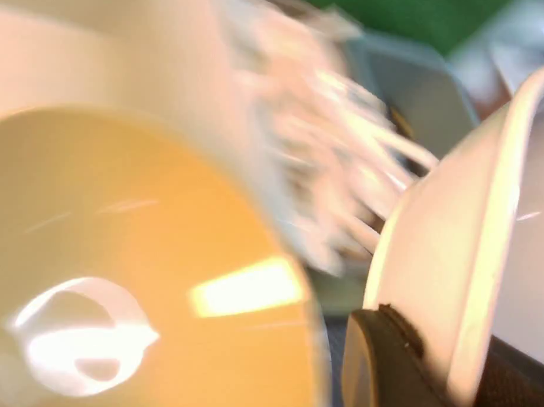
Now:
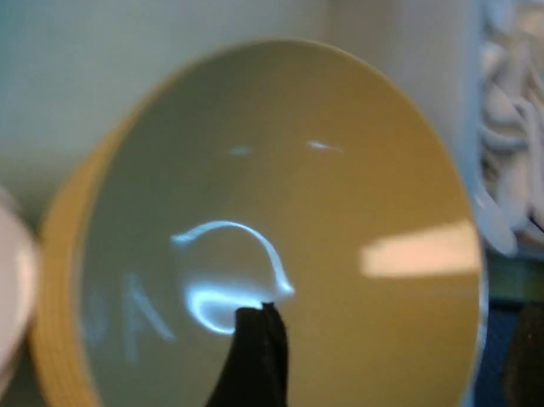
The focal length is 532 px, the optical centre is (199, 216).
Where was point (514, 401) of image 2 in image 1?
on the gripper
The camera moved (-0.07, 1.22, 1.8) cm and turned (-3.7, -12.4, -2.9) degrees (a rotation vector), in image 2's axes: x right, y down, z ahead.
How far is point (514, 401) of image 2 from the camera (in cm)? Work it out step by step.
In image 1: it moves with the camera, so can't triangulate
Depth ≈ 11.7 cm
